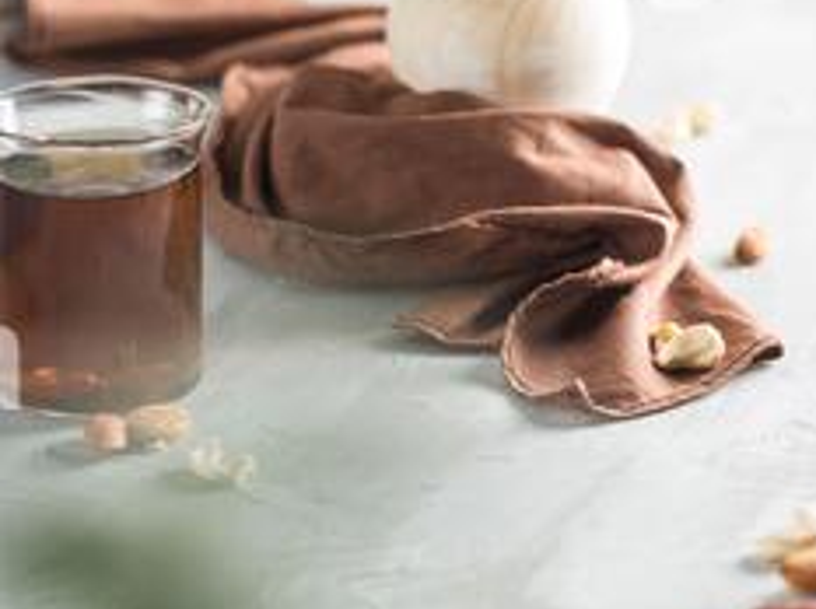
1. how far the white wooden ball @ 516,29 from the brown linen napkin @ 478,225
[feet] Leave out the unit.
0.3
